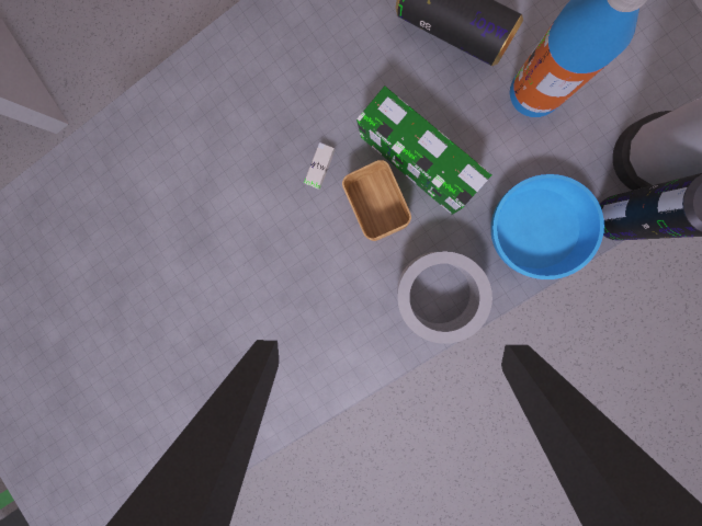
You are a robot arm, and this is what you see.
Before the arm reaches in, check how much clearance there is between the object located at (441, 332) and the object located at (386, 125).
5 centimeters.
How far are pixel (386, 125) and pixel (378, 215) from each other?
11 centimeters.
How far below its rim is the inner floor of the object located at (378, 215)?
4 centimeters.
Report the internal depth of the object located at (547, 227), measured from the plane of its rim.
3 centimeters.
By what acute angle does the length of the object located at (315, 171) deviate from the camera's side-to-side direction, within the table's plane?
68°.
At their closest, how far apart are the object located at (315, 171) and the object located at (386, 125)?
4 centimeters.
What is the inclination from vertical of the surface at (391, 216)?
90°.
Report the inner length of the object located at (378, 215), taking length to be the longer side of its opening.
8 centimeters.
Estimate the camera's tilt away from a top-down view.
7°.
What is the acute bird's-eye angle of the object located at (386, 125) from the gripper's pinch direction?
40°.
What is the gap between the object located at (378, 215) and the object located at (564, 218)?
9 centimeters.
